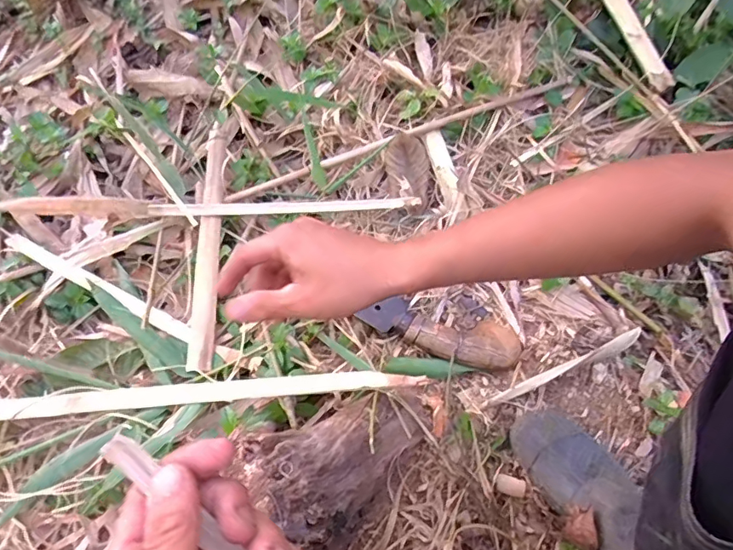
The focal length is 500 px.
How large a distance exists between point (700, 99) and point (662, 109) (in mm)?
72

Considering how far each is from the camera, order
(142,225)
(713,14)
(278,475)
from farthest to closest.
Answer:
(713,14), (142,225), (278,475)

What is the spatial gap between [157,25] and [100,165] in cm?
35.7

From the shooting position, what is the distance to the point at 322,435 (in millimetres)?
552

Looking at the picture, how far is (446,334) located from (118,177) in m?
0.642

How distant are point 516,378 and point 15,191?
2.702 feet

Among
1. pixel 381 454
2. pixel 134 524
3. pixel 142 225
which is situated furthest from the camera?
pixel 142 225

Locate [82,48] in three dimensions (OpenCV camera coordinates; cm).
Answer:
(-57.2, -45.8, 103.2)

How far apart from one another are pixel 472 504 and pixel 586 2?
916mm

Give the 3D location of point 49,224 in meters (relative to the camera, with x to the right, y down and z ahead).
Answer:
(-0.523, -0.084, 0.848)

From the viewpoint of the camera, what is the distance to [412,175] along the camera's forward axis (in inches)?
32.99

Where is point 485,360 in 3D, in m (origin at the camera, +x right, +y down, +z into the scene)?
(0.161, 0.116, 0.676)

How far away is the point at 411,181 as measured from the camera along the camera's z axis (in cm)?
83.9

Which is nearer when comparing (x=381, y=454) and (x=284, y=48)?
(x=381, y=454)

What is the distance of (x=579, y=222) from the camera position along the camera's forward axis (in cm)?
33.7

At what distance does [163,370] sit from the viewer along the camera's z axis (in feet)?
2.273

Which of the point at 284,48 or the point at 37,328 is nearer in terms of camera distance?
the point at 37,328

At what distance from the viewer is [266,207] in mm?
811

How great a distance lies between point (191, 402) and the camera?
0.635 meters

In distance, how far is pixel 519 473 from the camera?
61.1 cm

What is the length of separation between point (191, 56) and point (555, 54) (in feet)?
2.274

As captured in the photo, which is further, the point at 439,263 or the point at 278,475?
the point at 278,475

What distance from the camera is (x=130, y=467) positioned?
0.226 m
